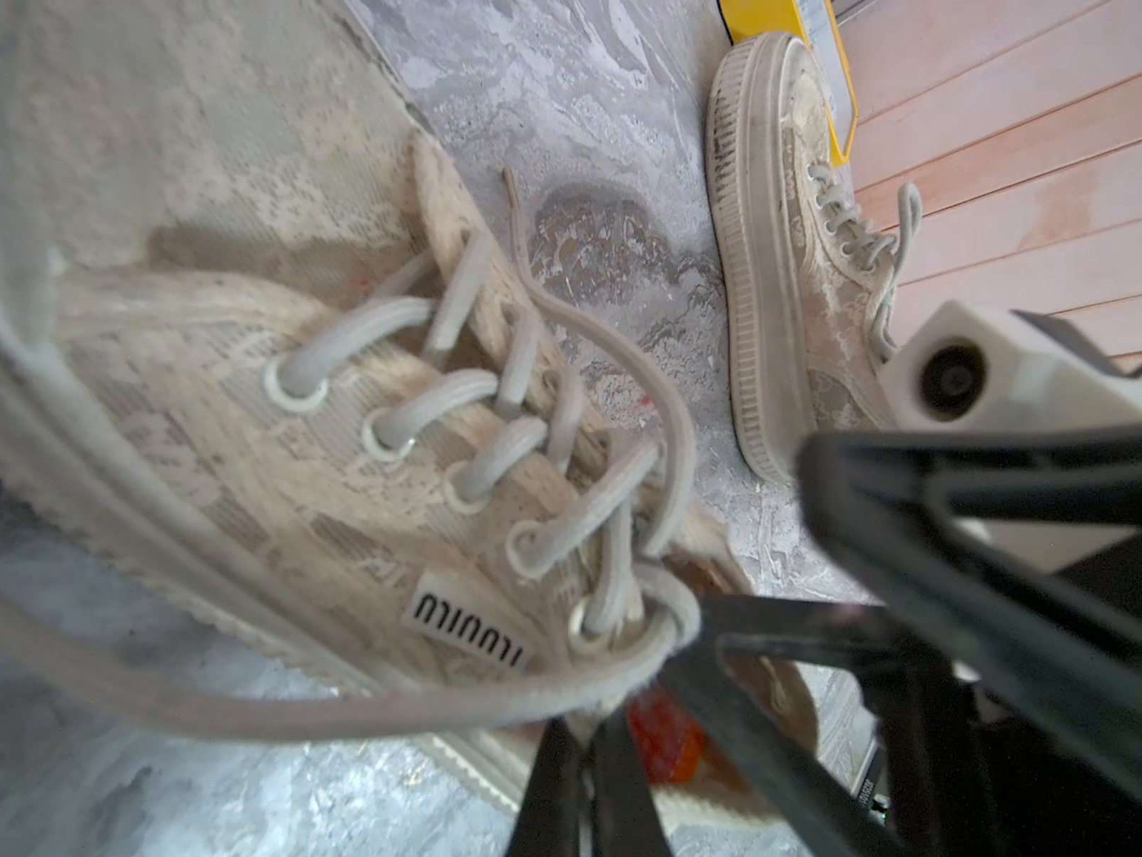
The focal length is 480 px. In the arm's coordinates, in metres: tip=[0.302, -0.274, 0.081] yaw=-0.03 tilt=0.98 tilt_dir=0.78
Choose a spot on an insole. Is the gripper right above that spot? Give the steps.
Insole: at (663, 735)
Where the gripper would land: (426, 654)
Gap right in the picture: about 0.006 m
Gap up in the picture: about -0.003 m
Picture right, in the arm's axes = (cos(yaw), sin(yaw)) = (cos(-0.03), sin(-0.03)) = (1.000, -0.030)
Picture up, in the arm's axes = (-sin(yaw), cos(yaw)) = (0.030, 1.000)
Move = gap right * picture right + gap up * picture up = 0.006 * (1.000, -0.030) + (-0.003) * (0.030, 1.000) = (0.006, -0.003) m
Goal = tip + move = (0.302, -0.274) + (0.006, -0.003) = (0.308, -0.277) m
Distance to move = sqrt(0.006^2 + (-0.003)^2) = 0.007 m
Lined up (within 0.02 m)? 0.007 < 0.02, so yes
